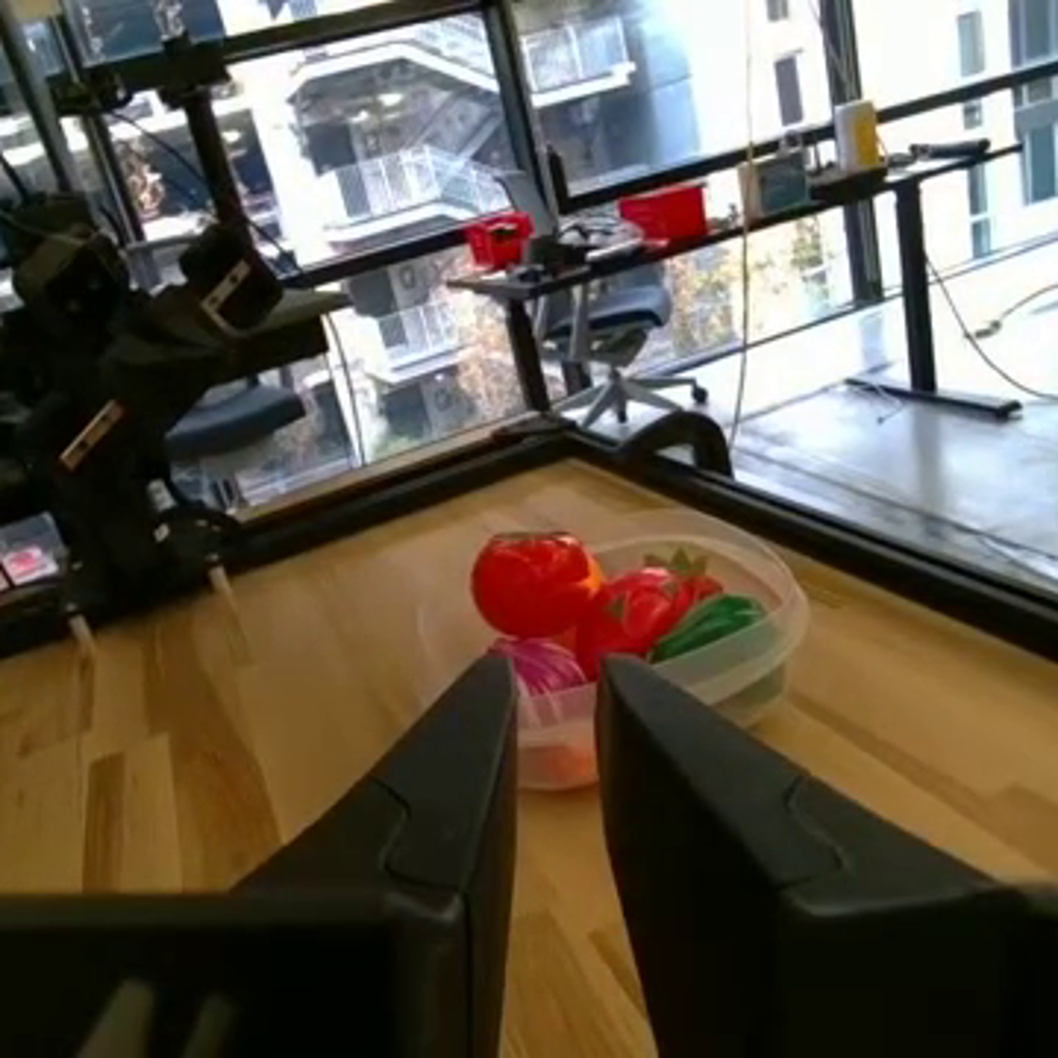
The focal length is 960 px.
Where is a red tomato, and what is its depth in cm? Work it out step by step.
Position in the image: (533, 571)
Endpoints: (471, 584), (601, 584)
Apparent span = 601 - 471 = 130 px
Real span ≈ 5.9 cm
Distance from the camera = focal length · real span / apparent span = 960 · 5.9 / 130 = 43.6 cm
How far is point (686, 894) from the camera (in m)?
0.074
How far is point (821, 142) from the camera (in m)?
3.308
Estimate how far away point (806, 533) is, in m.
0.540
